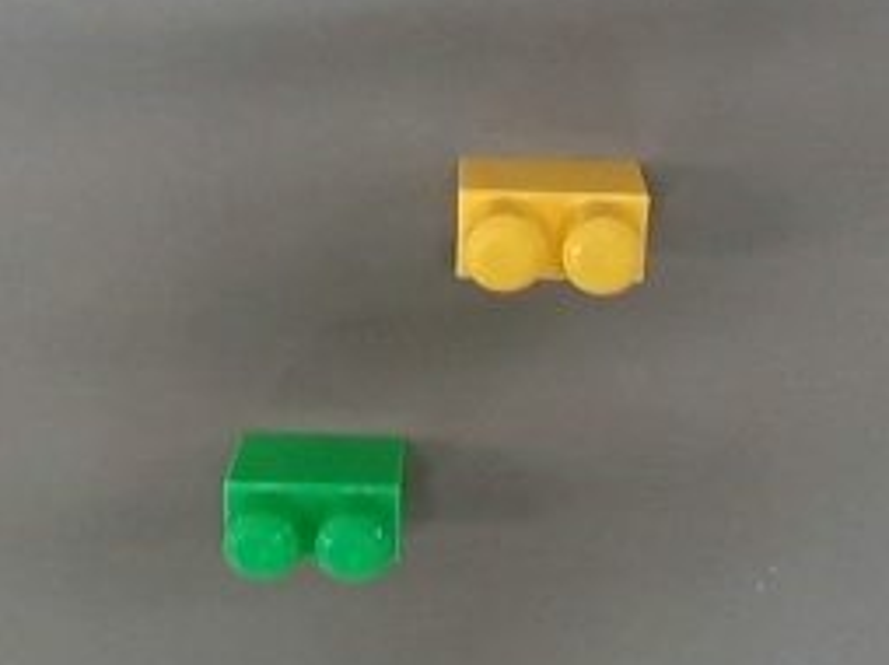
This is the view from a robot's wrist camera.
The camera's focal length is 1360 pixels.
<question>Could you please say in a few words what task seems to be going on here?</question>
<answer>Possibly picking up or stacking toy bricks</answer>
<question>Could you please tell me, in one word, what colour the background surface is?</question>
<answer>Grey</answer>
<question>Is the yellow block at pixel column 554, row 218 more than 27 mm in width?</question>
<answer>yep</answer>
<question>How far into the scene is the yellow block at pixel column 554, row 218, counting from the camera? Tell me briefly.</question>
<answer>Depth: 445 mm.</answer>
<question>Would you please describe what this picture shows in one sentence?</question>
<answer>Two small toy building bricks, one yellow and one green, each with two round studs showing, sit apart on a plain grey surface.</answer>
